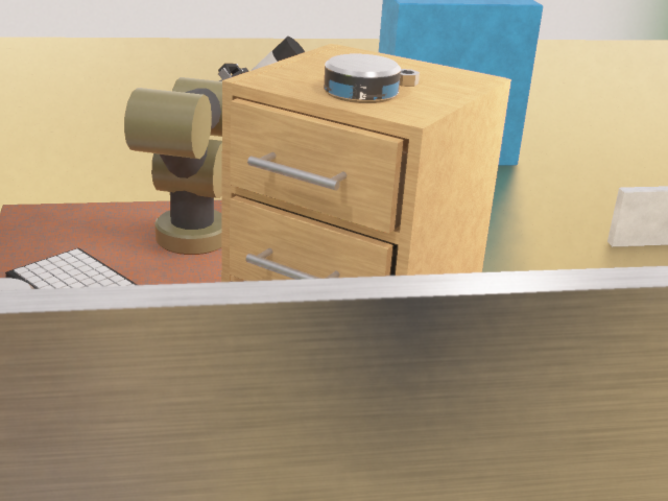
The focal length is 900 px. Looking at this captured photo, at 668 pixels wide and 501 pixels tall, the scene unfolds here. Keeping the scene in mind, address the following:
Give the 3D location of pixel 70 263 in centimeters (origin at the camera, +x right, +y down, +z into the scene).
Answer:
(-40.9, 2.0, 138.5)

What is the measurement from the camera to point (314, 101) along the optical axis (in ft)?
3.240

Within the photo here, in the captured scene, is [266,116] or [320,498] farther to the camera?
[266,116]

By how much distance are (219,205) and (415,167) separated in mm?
770

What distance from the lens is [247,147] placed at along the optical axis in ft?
3.411

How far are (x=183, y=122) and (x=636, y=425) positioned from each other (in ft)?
3.026

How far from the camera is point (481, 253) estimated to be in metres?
1.204

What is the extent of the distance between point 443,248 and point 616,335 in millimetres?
628

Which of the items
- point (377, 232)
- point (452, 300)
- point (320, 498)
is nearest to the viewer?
point (452, 300)

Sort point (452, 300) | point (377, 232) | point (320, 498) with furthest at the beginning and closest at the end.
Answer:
point (377, 232) → point (320, 498) → point (452, 300)

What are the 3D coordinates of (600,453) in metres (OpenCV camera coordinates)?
(0.140, 0.107, 0.481)

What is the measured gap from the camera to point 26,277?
1.337 metres

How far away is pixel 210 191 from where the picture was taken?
4.690ft

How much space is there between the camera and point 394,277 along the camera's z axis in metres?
0.430

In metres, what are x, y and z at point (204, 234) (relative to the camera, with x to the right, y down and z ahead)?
(-0.212, -0.026, 1.463)

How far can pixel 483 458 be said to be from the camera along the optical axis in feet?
1.534

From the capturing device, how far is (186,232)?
4.809 feet

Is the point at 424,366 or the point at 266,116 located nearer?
the point at 424,366

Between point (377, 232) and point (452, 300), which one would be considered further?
point (377, 232)

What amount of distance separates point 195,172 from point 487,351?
3.389 ft

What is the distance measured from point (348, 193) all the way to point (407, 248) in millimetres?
89

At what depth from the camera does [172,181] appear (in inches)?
56.32

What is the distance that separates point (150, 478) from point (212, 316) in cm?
9.5
